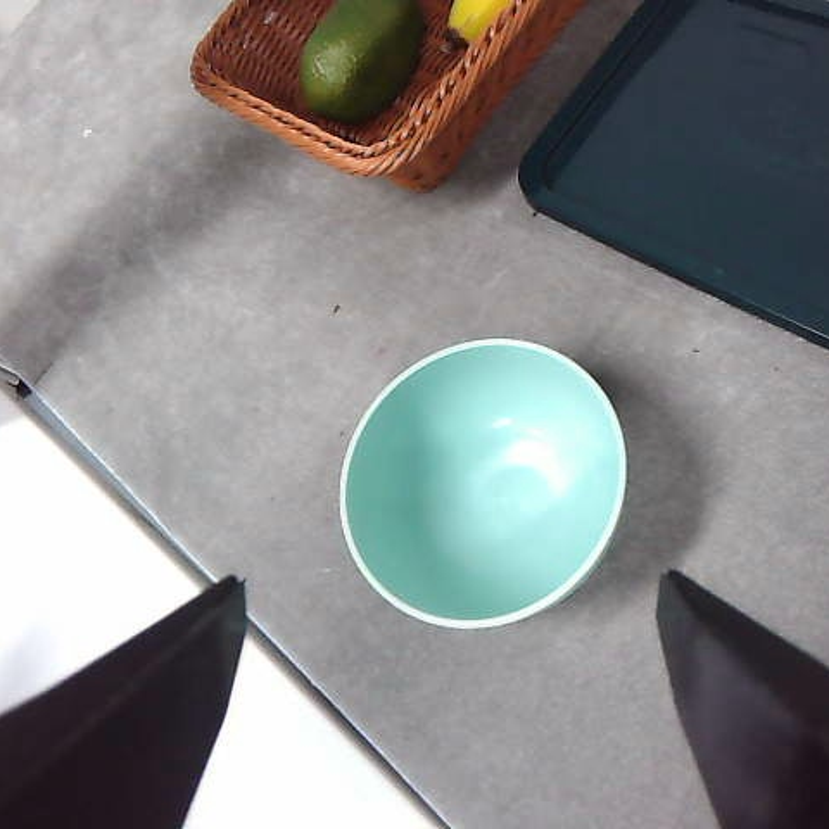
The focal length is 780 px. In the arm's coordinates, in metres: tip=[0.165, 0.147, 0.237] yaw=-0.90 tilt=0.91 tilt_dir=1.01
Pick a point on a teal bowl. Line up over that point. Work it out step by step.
Teal bowl: at (484, 479)
Going straight down, the gripper lands at: (665, 726)
Gap right in the picture ≈ -0.071 m
Gap up in the picture ≈ 0.109 m
Picture right, in the arm's axes = (cos(yaw), sin(yaw)) = (cos(-0.90), sin(-0.90)) = (0.622, -0.783)
Picture up, in the arm's axes = (-sin(yaw), cos(yaw)) = (0.783, 0.622)
Move = gap right · picture right + gap up · picture up = -0.071 · (0.622, -0.783) + 0.109 · (0.783, 0.622) = (0.041, 0.123) m
New position = tip + move = (0.165, 0.147) + (0.041, 0.123) = (0.206, 0.270) m
Distance to move = √(0.041² + 0.123²) = 0.130 m
Lined up already (within 0.02 m)? 0.130 ≥ 0.02, so no
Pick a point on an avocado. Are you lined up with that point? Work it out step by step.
Avocado: at (360, 52)
Going straight down, the gripper lands at: (665, 726)
Gap right in the picture ≈ -0.118 m
Gap up in the picture ≈ 0.345 m
Picture right, in the arm's axes = (cos(yaw), sin(yaw)) = (cos(-0.90), sin(-0.90)) = (0.622, -0.783)
Picture up, in the arm's axes = (-sin(yaw), cos(yaw)) = (0.783, 0.622)
Move = gap right · picture right + gap up · picture up = -0.118 · (0.622, -0.783) + 0.345 · (0.783, 0.622) = (0.197, 0.307) m
New position = tip + move = (0.165, 0.147) + (0.197, 0.307) = (0.362, 0.454) m
Distance to move = √(0.197² + 0.307²) = 0.365 m
Lined up (within 0.02 m)? 0.365 ≥ 0.02, so no
